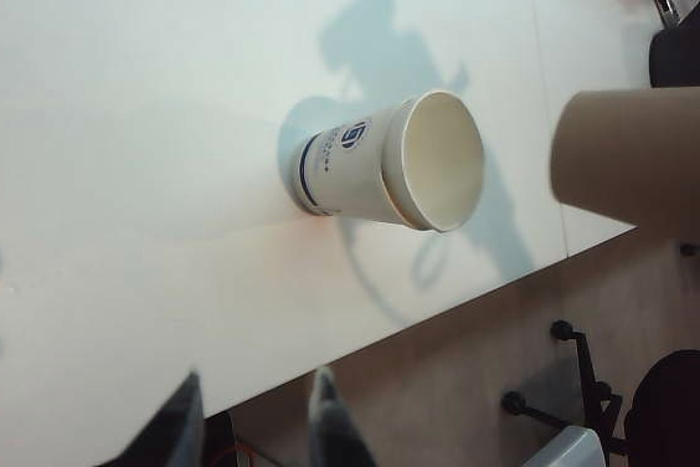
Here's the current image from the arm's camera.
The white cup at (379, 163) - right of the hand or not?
yes
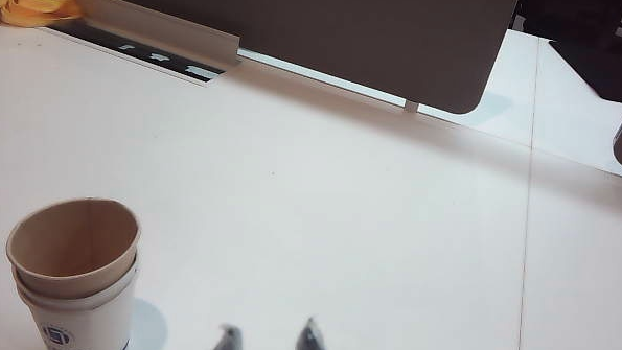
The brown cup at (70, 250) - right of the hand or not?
no
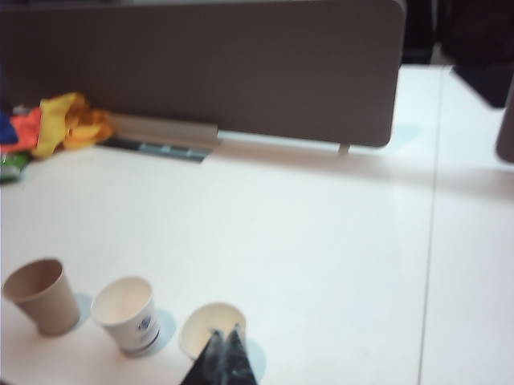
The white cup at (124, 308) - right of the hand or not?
no
